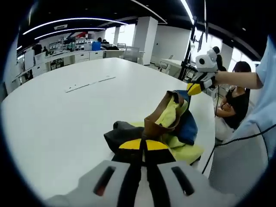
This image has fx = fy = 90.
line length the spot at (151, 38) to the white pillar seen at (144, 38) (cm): 46
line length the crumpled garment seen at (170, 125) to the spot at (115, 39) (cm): 674
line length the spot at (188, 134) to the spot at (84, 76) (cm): 57
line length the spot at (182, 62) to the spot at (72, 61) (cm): 248
